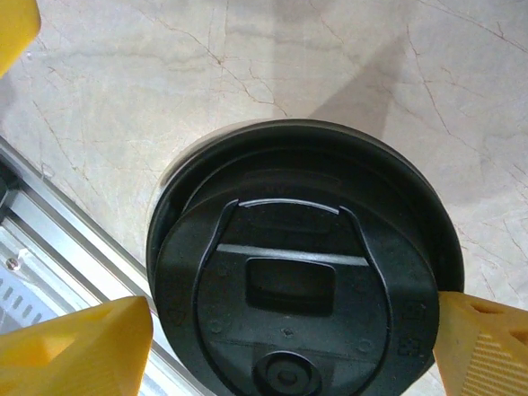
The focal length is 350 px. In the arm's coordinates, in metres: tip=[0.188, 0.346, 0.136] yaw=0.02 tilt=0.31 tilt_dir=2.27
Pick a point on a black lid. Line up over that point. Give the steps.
Black lid: pixel (303, 250)
Going straight down, the gripper lands at: (288, 314)
Offset right in the picture ≈ 0.005 m
Offset up in the picture ≈ 0.022 m
Picture right, in the arm's axes = (cos(yaw), sin(yaw)) = (cos(0.02), sin(0.02)) = (1.000, 0.020)
Picture up, in the arm's axes = (-sin(yaw), cos(yaw)) = (-0.020, 1.000)
Move = offset right × picture right + offset up × picture up = 0.005 × (1.000, 0.020) + 0.022 × (-0.020, 1.000) = (0.005, 0.022) m
Target = tip + move = (0.188, 0.346) + (0.005, 0.022) = (0.193, 0.368) m
Distance to move = √(0.005² + 0.022²) = 0.023 m
Already lined up (within 0.02 m)? 0.023 ≥ 0.02, so no
